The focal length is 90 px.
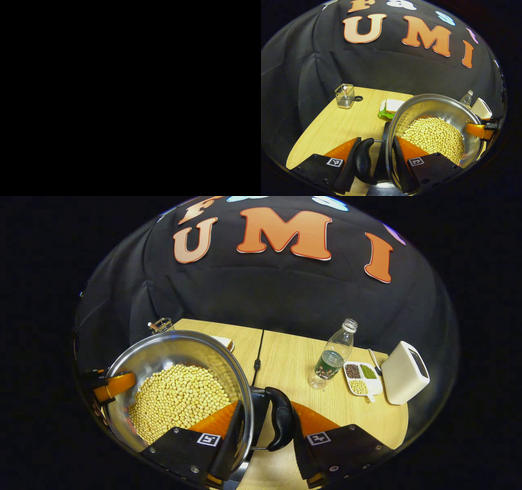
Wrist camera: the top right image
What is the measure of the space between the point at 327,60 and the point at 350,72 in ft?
0.743

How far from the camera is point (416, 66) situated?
0.499 metres

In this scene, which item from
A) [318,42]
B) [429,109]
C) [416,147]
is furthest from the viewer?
[318,42]

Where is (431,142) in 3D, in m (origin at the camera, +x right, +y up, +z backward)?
(0.098, -0.112, -0.159)

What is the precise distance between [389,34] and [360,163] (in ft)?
1.969

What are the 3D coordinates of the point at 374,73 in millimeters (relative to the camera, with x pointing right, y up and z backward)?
(-109, 188, -554)

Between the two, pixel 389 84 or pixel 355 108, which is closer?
pixel 355 108

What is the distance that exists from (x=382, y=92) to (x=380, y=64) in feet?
0.719

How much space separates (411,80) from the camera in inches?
22.03

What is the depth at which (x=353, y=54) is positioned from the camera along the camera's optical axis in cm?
47.0

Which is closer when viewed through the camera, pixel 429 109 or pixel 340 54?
pixel 429 109

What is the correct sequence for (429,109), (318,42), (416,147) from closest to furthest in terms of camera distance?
(416,147)
(429,109)
(318,42)

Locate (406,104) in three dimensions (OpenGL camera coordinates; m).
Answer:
(0.029, -0.014, -0.165)

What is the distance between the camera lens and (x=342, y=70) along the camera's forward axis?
54.8cm

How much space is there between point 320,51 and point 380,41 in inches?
17.91

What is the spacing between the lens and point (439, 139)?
0.544 ft

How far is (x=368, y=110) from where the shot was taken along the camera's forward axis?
441 mm

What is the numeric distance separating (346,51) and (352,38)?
0.114 m

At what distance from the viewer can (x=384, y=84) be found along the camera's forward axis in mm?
604

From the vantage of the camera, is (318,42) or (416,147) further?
(318,42)

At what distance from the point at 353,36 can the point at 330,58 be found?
0.264 metres

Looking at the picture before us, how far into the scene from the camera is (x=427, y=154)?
0.249 feet

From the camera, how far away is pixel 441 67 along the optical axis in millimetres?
481
